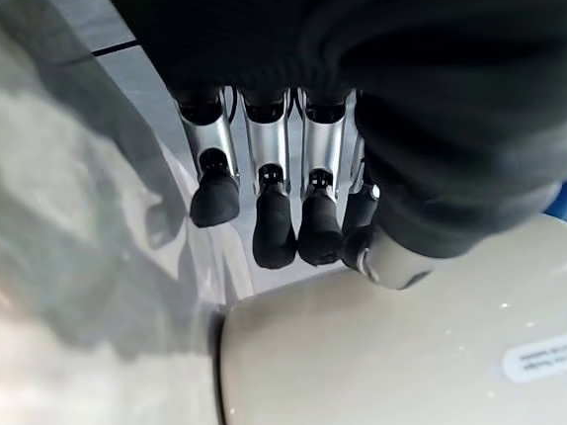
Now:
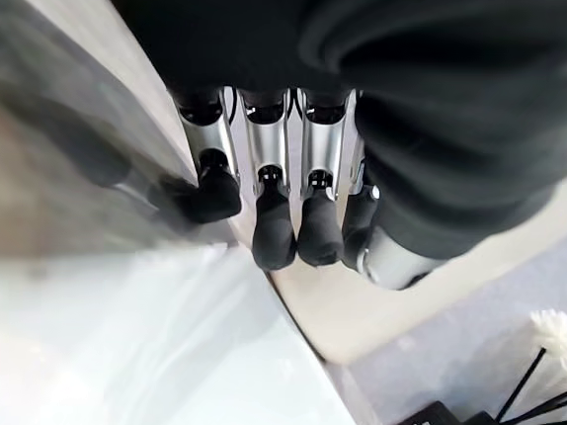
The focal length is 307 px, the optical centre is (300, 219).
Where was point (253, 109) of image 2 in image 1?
on the gripper
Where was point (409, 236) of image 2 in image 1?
on the gripper
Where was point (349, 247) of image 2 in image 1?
on the gripper
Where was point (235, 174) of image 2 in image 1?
on the gripper
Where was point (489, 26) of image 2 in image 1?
on the gripper
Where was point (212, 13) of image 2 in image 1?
on the gripper
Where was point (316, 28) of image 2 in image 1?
on the gripper
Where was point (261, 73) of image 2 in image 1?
on the gripper
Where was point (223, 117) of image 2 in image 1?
on the gripper
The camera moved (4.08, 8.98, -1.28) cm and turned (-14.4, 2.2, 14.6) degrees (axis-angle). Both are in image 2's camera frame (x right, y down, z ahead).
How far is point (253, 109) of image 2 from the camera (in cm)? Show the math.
Same point in image 1: it moves with the camera, so can't triangulate
Depth by eye ~ 12.0 cm
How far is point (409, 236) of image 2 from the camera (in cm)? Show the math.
Same point in image 1: it moves with the camera, so can't triangulate
Depth by eye ~ 7.9 cm
